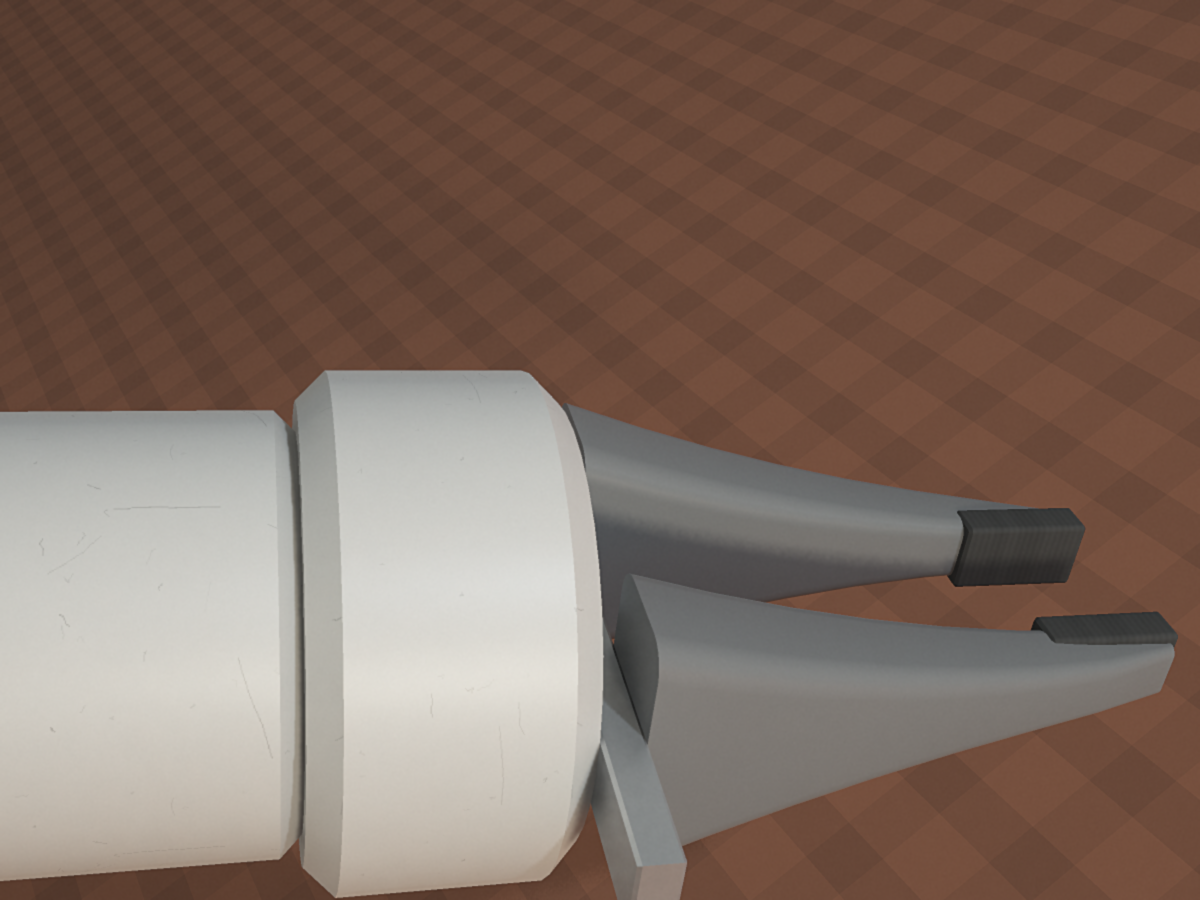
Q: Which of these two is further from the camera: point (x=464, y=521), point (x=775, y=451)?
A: point (x=775, y=451)
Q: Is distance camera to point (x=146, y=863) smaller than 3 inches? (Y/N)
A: N
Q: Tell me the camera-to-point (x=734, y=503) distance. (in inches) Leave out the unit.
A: 8.8
